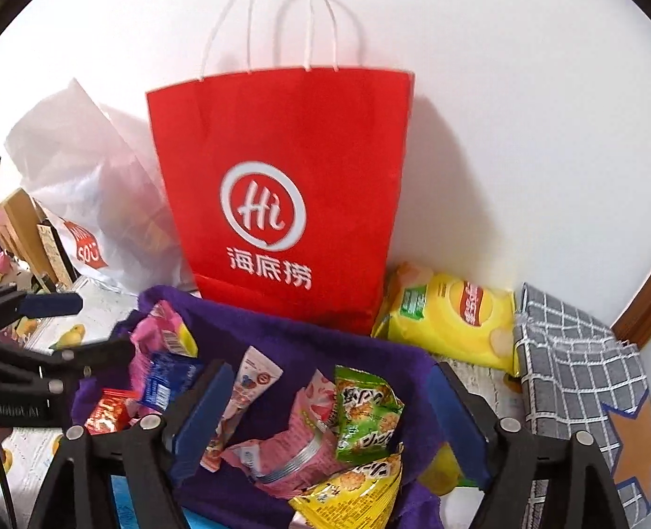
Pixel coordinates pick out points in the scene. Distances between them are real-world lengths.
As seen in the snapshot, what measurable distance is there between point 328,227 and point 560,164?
0.268 m

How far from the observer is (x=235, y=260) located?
0.291m

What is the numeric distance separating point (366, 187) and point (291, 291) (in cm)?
13.6

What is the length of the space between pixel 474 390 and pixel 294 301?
0.713 ft

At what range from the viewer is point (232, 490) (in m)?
0.181

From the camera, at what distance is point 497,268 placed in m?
0.335

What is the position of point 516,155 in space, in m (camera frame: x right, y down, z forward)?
(0.201, -0.121, 0.242)

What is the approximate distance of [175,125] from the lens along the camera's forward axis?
0.208 metres

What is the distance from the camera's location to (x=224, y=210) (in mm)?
256

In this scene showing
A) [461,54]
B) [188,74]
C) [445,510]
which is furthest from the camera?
[188,74]

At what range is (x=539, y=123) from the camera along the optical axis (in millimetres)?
211

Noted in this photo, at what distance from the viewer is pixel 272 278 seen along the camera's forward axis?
0.287 m

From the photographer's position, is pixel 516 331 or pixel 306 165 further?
pixel 516 331

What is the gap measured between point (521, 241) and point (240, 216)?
32.4 cm

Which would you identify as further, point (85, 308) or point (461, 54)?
point (85, 308)

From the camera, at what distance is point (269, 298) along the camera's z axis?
30.7 centimetres

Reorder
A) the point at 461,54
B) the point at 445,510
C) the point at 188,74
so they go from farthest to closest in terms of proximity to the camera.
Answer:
1. the point at 188,74
2. the point at 461,54
3. the point at 445,510

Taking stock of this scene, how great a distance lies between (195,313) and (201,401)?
26.5cm

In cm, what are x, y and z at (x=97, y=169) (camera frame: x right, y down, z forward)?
(-25.3, -11.2, 23.6)

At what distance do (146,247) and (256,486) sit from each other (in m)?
0.291

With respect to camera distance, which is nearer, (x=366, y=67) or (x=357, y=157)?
(x=357, y=157)

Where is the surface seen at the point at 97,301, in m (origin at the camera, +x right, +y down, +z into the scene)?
(-0.361, 0.049, 0.350)

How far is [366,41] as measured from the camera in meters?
0.215
